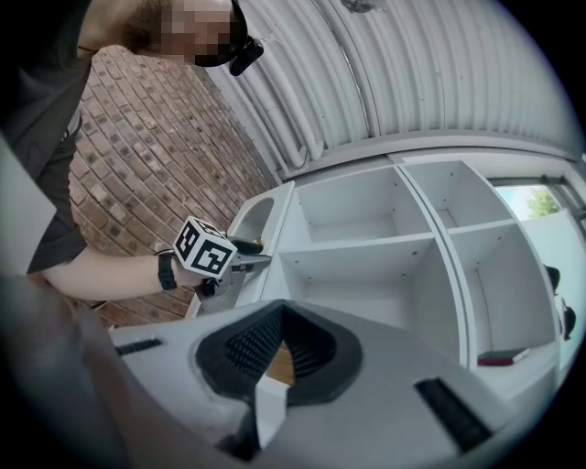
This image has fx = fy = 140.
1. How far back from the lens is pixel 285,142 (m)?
About 0.932 m
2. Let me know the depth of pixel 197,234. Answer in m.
About 0.184 m
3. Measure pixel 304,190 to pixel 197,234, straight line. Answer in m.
About 0.475 m
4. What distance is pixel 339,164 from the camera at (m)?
About 1.242 m
